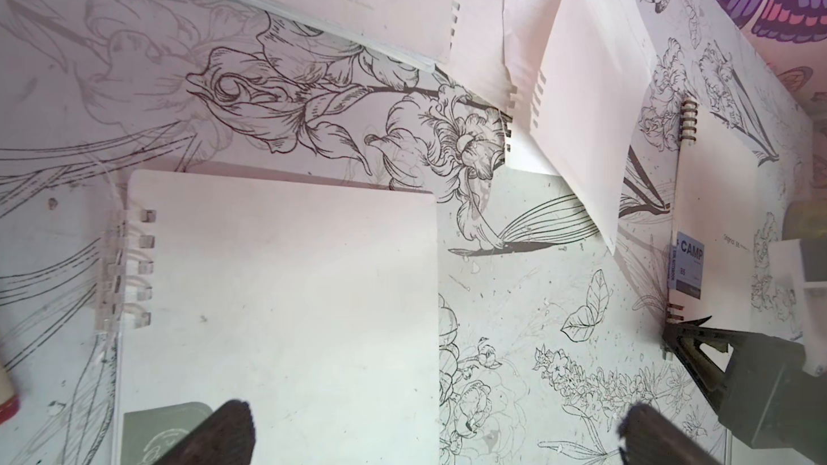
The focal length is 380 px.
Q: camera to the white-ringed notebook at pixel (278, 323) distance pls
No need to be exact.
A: 181mm
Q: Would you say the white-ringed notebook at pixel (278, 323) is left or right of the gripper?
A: left
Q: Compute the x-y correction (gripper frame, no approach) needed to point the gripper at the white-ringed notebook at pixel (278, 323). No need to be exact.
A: 76mm left, 39mm down
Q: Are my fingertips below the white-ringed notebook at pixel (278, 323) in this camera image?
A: yes
